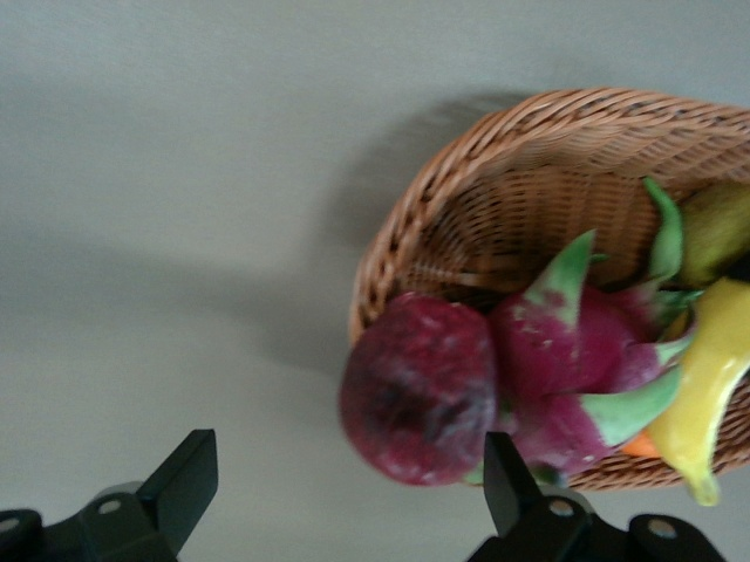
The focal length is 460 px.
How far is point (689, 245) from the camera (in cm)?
26.2
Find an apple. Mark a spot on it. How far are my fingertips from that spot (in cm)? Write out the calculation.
Where the fingertips would meet: pixel (350, 457), depth ≈ 16.4 cm
Apple: pixel (420, 388), depth ≈ 17.7 cm
Forward = object depth - fingertip depth = 17.7 - 16.4 = 1.3 cm
Right of the fingertips ≈ 2.6 cm
Down from the fingertips ≈ -2.2 cm
Straight-line distance = √(forward² + right² + down²) = √(1.3² + 2.6² + (-2.2)²) = 3.6 cm
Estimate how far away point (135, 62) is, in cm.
23.1
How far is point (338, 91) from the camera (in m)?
0.25
